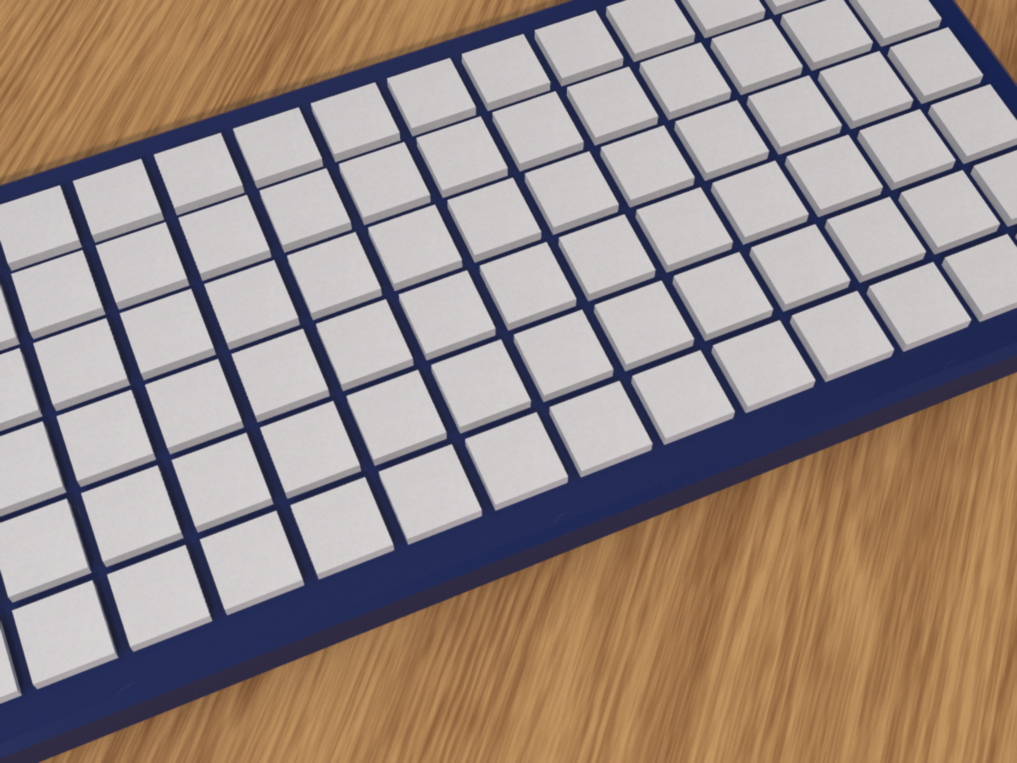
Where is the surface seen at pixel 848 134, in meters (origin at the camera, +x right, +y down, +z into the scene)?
(0.079, -0.058, 0.355)

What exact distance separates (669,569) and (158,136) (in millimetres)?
154

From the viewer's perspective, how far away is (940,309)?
329mm

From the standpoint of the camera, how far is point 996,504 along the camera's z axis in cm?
32.5

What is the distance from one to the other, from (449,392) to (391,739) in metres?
0.07

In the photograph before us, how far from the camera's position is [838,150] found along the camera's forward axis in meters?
0.35

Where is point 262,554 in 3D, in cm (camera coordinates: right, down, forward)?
(-4.9, 3.4, 30.1)

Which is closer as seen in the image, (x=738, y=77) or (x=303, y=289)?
(x=303, y=289)

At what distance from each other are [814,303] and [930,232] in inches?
1.24

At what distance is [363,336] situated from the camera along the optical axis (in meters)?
0.33

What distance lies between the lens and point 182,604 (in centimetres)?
29.6

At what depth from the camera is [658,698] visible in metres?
0.30

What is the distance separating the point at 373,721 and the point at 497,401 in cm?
7.0

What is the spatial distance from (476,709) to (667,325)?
0.296ft

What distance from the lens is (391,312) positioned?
0.33 m

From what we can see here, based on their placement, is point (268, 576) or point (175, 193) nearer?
point (268, 576)

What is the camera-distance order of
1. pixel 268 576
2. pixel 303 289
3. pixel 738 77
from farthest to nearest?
pixel 738 77, pixel 303 289, pixel 268 576

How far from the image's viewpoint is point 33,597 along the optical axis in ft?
0.98

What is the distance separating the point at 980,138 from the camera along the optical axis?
351 mm

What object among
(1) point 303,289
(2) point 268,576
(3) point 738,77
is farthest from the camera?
(3) point 738,77

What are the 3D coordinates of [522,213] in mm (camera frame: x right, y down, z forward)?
(3, -38, 341)

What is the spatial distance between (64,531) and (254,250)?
0.07m

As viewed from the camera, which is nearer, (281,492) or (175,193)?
(281,492)
